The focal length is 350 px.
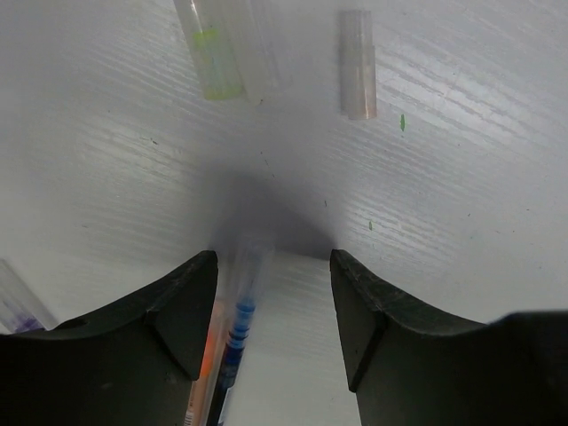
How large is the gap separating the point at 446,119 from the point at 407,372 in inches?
3.97

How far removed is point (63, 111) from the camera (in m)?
0.12

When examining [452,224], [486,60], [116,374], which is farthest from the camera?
[452,224]

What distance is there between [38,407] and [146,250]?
0.333 ft

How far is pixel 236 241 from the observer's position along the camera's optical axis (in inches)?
5.76

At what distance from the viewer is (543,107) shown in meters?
0.13

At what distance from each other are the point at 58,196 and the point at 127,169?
0.03 metres

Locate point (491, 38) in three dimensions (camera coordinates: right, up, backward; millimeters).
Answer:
(69, 60, -115)

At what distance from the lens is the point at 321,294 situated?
0.526 feet

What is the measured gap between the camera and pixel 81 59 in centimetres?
11.3

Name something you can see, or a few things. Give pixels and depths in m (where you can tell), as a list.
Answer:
- pale pink cap (357,65): 0.117 m
- blue pen (238,331): 0.163 m
- orange pen (206,374)

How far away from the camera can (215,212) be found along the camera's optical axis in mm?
140

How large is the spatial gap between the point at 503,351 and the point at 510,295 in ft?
0.51

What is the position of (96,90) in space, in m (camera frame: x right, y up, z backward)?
(-0.065, 0.044, -0.118)

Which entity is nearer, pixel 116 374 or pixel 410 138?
pixel 116 374

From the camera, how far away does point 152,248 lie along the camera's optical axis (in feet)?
0.48

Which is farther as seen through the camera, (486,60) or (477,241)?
(477,241)

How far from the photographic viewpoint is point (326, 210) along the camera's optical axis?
142mm
